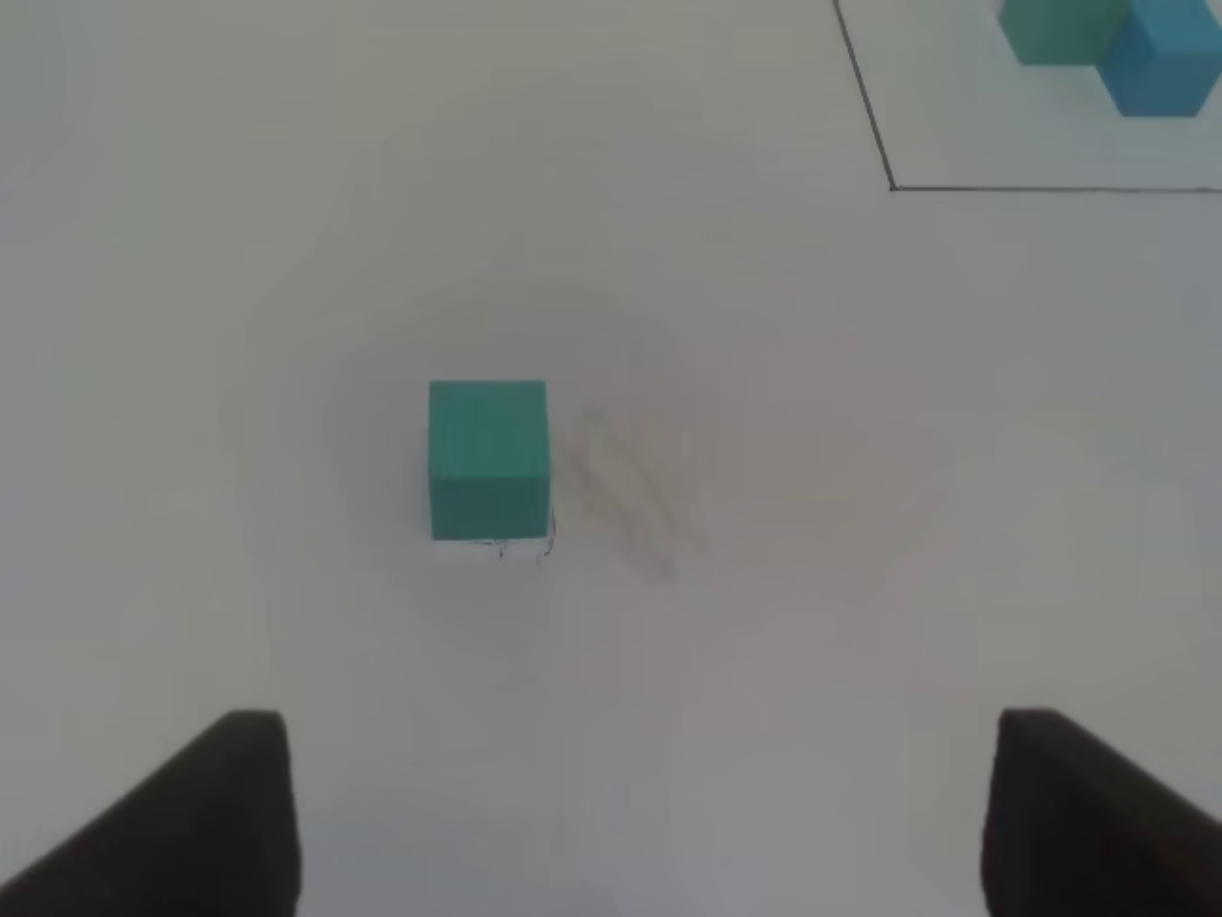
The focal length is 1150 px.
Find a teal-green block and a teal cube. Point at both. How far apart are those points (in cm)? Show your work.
Teal-green block: at (1058, 33), depth: about 60.4 cm
Teal cube: at (489, 457), depth: about 37.6 cm
Difference across the image: about 34.7 cm
Depth difference = 60.4 - 37.6 = 22.8 cm
Total distance = sqrt(difference across the image^2 + depth difference^2) = sqrt(34.7^2 + 22.8^2) = 41.5 cm
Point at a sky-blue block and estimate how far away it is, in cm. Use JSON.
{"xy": [1159, 67], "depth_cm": 58.5}
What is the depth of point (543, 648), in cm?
39.8
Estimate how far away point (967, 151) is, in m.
0.575
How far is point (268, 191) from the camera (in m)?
0.507
